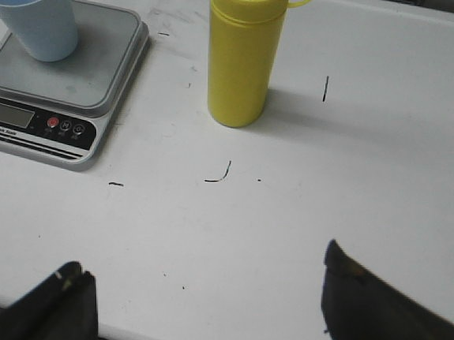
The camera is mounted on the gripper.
Input: If the cup were moved halfway toward the bottle at pixel (245, 27), would it then be left of the bottle at pixel (245, 27) in the camera's view?
Output: Yes.
Input: Were the cup and the bottle at pixel (245, 27) swapped, would the camera then see the bottle at pixel (245, 27) to the left or right of the cup?
Output: Left.
